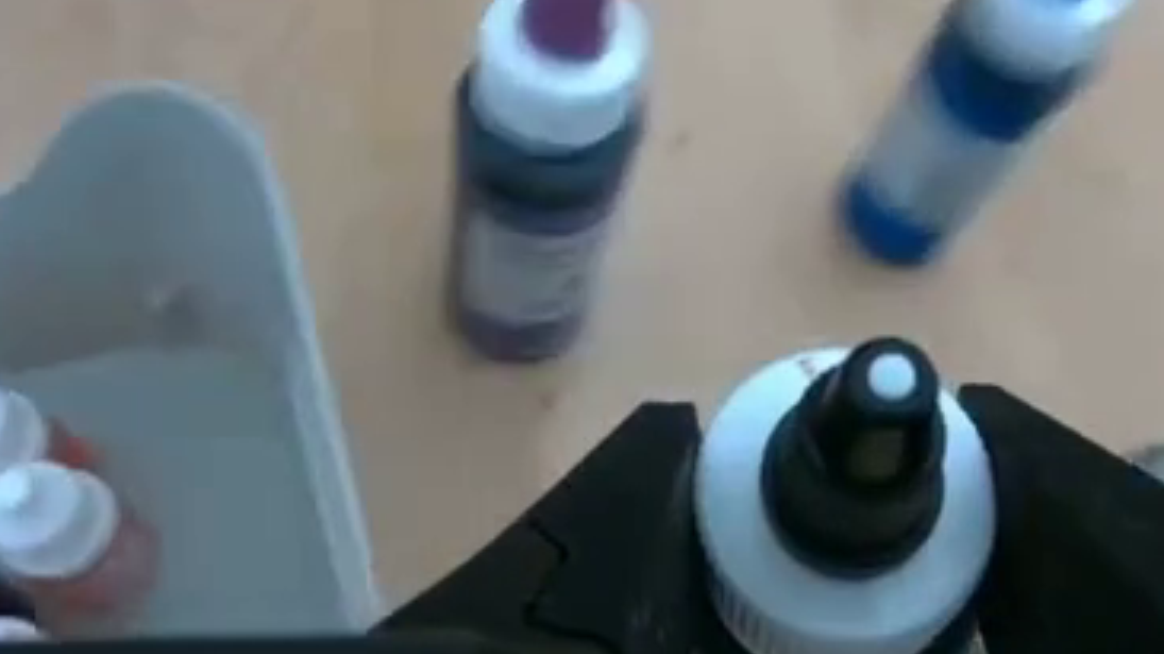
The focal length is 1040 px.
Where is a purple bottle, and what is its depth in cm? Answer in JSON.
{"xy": [540, 151], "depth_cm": 17.7}
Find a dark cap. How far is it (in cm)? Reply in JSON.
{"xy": [853, 486], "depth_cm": 7.6}
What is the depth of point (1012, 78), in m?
0.217
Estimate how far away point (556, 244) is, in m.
0.198
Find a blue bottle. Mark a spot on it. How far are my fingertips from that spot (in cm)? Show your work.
Where the fingertips would meet: pixel (831, 424), depth ~ 10.9 cm
Blue bottle: pixel (980, 87), depth ~ 22.3 cm
Ahead = object depth - fingertip depth = 22.3 - 10.9 = 11.4 cm
Right of the fingertips ~ 4.3 cm
Down from the fingertips ~ -5.3 cm
Straight-line distance = sqrt(ahead**2 + right**2 + down**2) = sqrt(11.4**2 + 4.3**2 + (-5.3)**2) = 13.3 cm
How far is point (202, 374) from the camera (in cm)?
21.7
